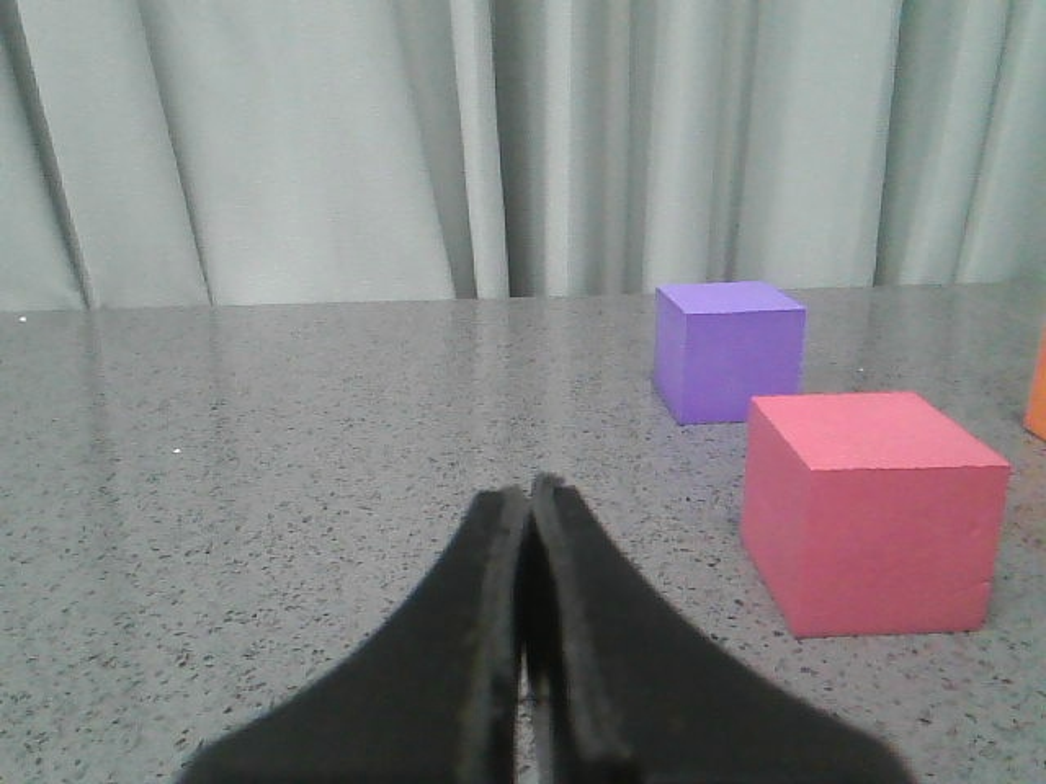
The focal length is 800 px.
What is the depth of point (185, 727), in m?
0.223
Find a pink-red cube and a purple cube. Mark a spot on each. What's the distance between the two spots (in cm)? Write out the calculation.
Pink-red cube: at (870, 512), depth ≈ 24.0 cm
Purple cube: at (726, 350), depth ≈ 39.9 cm
Gap in the image plane ≈ 4.9 cm
Depth gap = 39.9 − 24.0 = 15.9 cm
Straight-line distance = √(gap in the image plane² + depth gap²) = √(4.9² + 15.9²) = 16.6 cm
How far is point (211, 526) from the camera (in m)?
0.325
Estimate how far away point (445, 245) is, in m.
0.667
